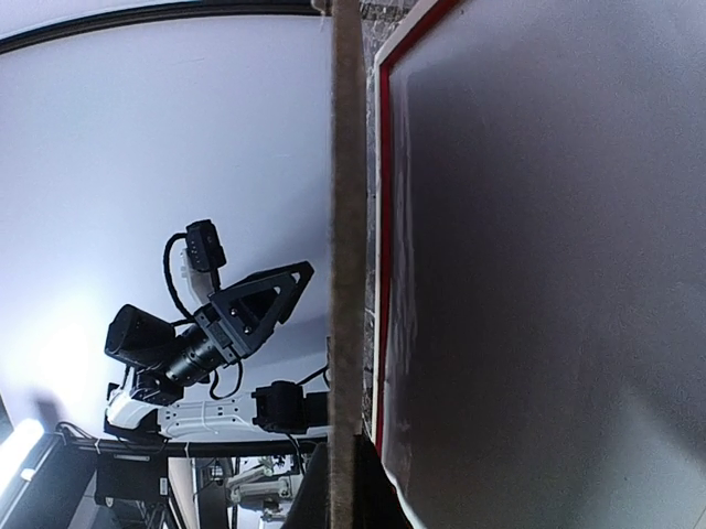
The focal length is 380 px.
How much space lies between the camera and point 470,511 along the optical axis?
0.203m

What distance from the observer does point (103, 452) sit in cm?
77.4

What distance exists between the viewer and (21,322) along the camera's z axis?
2.205ft

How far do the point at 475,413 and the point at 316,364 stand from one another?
2.080ft

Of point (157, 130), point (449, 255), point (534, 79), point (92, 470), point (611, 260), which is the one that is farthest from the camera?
point (92, 470)

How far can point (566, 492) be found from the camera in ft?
0.405

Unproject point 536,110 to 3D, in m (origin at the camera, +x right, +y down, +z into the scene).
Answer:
(0.087, -0.069, 0.145)

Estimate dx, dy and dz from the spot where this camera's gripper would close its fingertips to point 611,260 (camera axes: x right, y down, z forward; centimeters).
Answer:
(9.5, -5.4, 1.8)

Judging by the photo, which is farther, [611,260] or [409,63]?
[409,63]

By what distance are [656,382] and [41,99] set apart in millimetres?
1008

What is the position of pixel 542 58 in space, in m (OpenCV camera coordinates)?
(0.088, -0.091, 0.134)

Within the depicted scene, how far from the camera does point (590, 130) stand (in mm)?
115

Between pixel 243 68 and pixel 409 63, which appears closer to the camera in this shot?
pixel 409 63

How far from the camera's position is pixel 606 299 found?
11.4 centimetres

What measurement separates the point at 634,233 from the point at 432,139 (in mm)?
179

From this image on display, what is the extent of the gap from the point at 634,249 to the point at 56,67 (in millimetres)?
980

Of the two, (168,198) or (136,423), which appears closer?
(136,423)

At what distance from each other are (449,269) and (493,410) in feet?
0.320

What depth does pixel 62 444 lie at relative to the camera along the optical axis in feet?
2.373

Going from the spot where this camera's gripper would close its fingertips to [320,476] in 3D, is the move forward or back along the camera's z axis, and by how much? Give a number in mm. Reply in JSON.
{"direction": "back", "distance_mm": 21}

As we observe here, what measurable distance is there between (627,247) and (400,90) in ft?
0.849

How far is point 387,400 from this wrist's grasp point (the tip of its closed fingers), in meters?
0.316

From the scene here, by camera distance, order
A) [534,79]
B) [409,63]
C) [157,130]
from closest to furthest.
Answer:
[534,79], [409,63], [157,130]

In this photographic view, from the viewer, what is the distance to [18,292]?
0.659 m

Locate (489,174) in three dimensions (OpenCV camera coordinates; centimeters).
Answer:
(7.9, -4.9, 19.0)

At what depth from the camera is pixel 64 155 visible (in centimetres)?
63.4

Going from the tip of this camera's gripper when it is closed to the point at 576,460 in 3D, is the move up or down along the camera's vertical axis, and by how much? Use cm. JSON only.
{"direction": "down", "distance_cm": 2.9}
